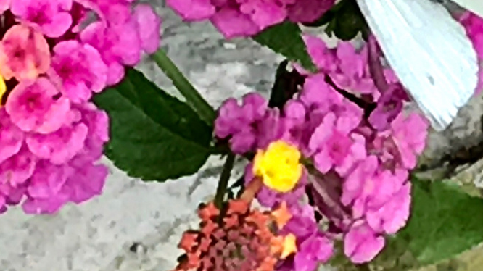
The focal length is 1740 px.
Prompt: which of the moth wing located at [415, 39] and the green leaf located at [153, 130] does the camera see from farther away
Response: the green leaf

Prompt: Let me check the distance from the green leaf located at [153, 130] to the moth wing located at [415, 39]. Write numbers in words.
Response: seven centimetres

